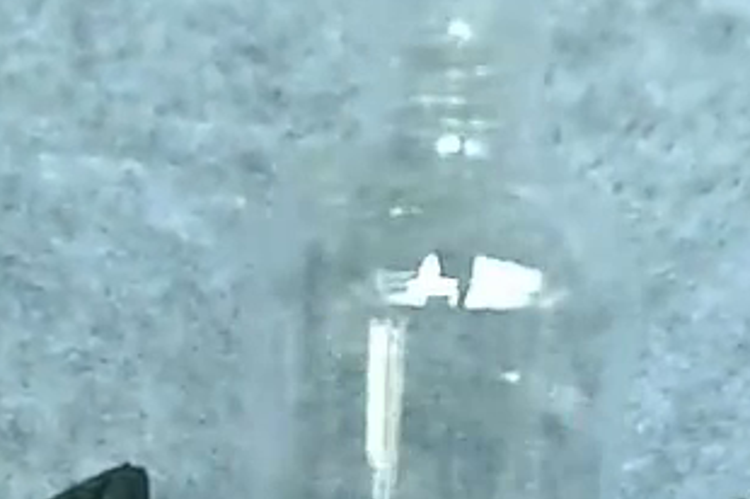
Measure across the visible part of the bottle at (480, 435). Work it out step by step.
True size ~ 4.8 cm
Endpoints: (252, 433), (612, 437)
Size in pixels = sqrt((612 - 252)**2 + (437 - 433)**2) = 360 px
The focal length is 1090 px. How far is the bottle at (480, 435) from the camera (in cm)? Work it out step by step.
Depth = focal length * true size / size in pixels = 1090 * 4.8 / 360 = 14.5 cm
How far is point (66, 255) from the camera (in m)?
0.137
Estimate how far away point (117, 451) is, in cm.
14.6
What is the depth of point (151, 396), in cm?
14.3
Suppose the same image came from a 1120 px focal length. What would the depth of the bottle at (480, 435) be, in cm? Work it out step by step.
Depth = focal length * true size / size in pixels = 1120 * 4.8 / 360 = 14.9 cm
